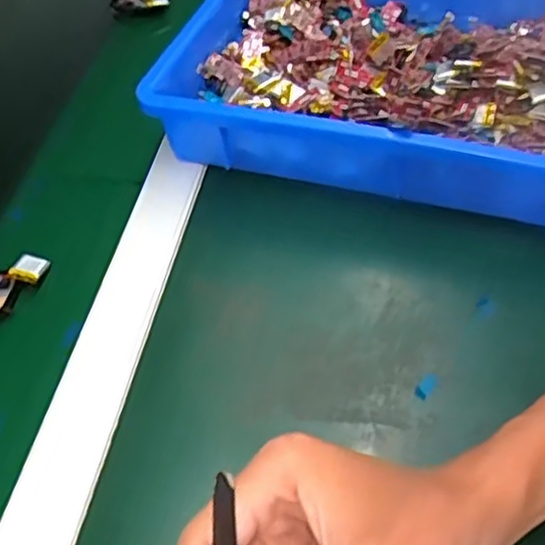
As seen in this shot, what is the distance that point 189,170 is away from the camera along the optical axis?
524mm

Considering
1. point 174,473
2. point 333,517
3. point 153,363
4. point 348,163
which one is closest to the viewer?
point 333,517

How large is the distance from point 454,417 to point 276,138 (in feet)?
0.706

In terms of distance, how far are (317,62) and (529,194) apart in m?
0.199

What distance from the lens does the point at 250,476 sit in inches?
10.55

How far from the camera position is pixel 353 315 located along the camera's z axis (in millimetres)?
422

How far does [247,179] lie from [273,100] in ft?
0.206

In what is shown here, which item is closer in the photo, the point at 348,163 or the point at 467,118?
the point at 348,163

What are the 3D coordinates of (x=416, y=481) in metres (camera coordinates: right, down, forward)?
(0.057, 0.083, 0.272)

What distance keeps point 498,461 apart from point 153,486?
178 millimetres

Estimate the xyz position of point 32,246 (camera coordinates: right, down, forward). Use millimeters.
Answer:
(-159, -17, 475)

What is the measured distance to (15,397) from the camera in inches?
15.73

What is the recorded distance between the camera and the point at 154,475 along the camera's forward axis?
0.365 m

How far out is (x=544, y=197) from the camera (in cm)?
43.3

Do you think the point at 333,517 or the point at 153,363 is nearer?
the point at 333,517

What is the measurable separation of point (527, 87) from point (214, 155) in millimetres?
242

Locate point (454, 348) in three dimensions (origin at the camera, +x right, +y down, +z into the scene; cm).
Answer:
(11.0, 4.6, 41.1)

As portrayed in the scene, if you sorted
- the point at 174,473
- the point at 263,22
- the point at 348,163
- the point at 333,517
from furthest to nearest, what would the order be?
1. the point at 263,22
2. the point at 348,163
3. the point at 174,473
4. the point at 333,517

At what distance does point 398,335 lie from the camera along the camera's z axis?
41.3 centimetres

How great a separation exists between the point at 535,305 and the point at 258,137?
0.213m

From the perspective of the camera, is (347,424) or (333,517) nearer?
(333,517)

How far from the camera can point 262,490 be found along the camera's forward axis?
0.866 ft

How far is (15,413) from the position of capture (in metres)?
0.396
